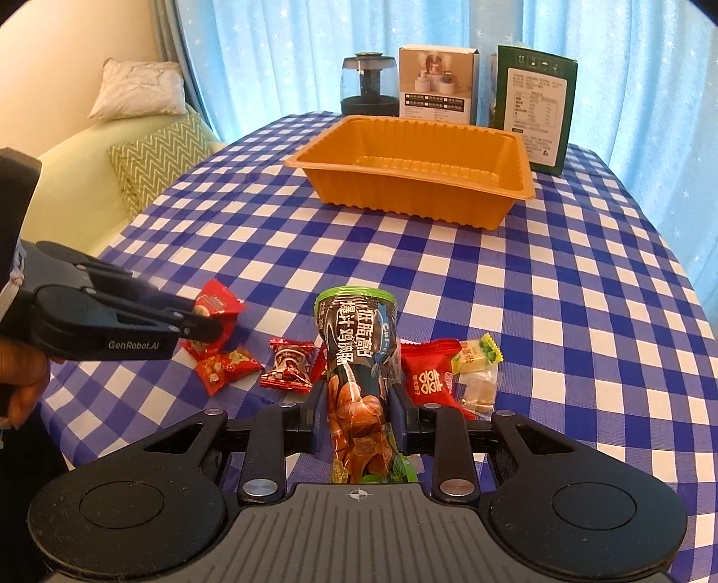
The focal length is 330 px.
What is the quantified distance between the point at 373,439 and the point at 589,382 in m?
0.20

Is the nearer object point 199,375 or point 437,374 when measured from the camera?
point 437,374

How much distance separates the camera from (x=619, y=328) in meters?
0.24

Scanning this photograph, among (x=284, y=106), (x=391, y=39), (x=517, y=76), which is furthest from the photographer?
(x=284, y=106)

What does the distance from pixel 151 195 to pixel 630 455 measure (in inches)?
56.03

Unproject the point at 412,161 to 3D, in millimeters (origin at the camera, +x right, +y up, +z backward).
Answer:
(82, 229, -477)

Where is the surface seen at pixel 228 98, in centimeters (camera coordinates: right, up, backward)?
(-57.1, 92.9, -117.3)

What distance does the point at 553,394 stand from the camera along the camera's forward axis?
0.21 meters

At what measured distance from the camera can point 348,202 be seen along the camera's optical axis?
384mm

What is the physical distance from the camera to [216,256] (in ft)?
1.16

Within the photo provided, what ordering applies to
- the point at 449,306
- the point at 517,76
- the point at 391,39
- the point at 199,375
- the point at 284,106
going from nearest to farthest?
1. the point at 199,375
2. the point at 449,306
3. the point at 517,76
4. the point at 391,39
5. the point at 284,106

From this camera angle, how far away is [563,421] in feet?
0.64

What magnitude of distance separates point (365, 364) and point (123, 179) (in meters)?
1.37

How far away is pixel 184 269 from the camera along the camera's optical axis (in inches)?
13.48

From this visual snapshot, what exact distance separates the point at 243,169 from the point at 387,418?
521 mm

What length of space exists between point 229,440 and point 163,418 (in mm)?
182

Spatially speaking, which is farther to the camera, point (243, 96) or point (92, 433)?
point (243, 96)

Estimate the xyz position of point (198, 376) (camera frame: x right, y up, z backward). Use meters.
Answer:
(-0.128, -0.053, -0.244)

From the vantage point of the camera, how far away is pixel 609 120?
51.2cm

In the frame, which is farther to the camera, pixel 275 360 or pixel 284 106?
pixel 284 106

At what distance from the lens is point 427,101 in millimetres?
514

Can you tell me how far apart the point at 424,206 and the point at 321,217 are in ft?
0.40

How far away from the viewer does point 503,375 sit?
0.23 meters
